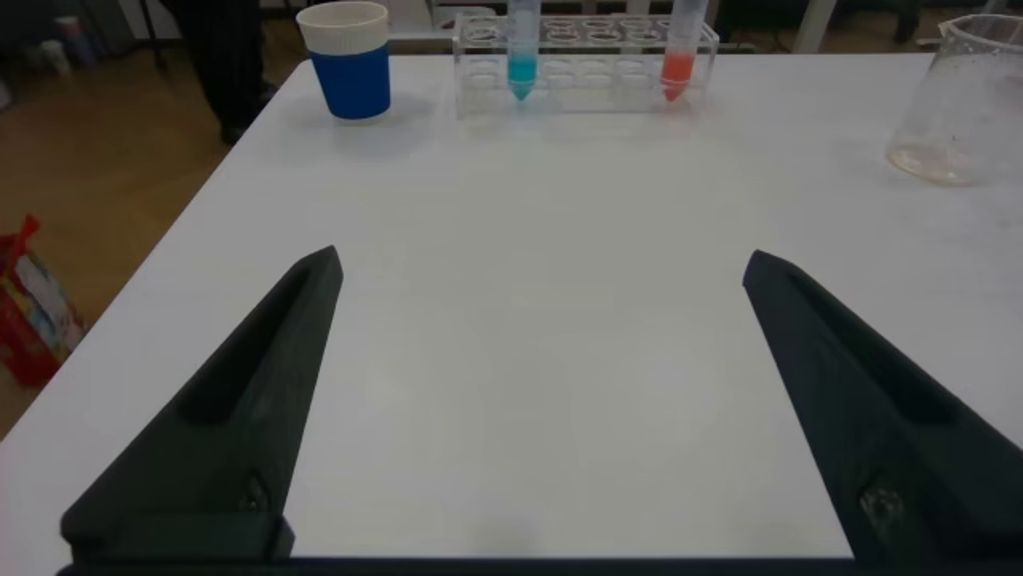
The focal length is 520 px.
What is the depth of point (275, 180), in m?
0.414
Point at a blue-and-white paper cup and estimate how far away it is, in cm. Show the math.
Location: (346, 85)
Edges: (313, 61), (387, 59)
Size in the image = sqrt((387 - 313)**2 + (61 - 59)**2) = 74 px
Actual size ~ 6.2 cm
Depth = focal length * actual size / size in the image = 520 * 6.2 / 74 = 43.6 cm
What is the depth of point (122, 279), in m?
1.405
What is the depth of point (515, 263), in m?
0.340
